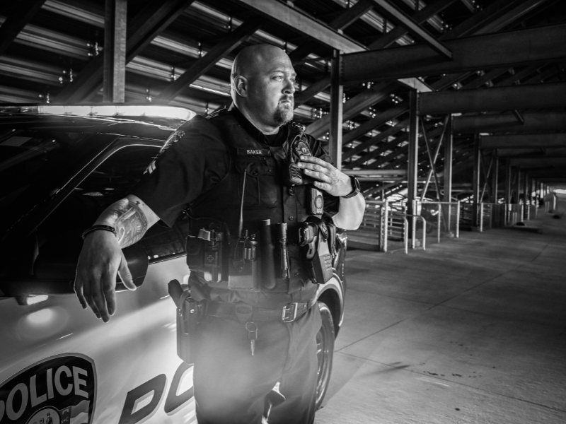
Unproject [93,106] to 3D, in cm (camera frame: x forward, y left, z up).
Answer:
(228, 94, 52)

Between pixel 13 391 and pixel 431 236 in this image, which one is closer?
pixel 13 391

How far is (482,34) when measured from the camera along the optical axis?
328 inches

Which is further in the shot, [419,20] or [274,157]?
[419,20]

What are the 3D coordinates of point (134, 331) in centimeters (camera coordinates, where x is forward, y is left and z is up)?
(168, 54, -44)

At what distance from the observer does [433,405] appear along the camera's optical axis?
2867 millimetres

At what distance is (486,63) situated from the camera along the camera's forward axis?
27.2ft

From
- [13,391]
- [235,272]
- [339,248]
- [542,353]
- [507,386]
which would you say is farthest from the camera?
[542,353]

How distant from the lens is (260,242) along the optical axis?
64.6 inches

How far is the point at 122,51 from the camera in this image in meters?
5.36

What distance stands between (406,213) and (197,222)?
11.1m

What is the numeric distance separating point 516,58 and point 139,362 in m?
8.43

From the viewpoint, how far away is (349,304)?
5.28m

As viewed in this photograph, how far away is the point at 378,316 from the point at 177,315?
139 inches

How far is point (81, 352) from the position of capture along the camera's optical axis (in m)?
1.47

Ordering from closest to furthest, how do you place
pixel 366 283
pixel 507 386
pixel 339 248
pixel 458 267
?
pixel 339 248 → pixel 507 386 → pixel 366 283 → pixel 458 267

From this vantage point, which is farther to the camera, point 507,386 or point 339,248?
point 507,386

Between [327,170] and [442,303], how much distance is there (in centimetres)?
437

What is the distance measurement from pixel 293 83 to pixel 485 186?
2296cm

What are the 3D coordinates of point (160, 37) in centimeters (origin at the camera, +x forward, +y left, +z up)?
(860, 227, 325)

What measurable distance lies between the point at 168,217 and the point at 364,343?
2.87 meters

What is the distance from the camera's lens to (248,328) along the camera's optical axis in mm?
1627

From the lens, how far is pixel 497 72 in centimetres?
1395
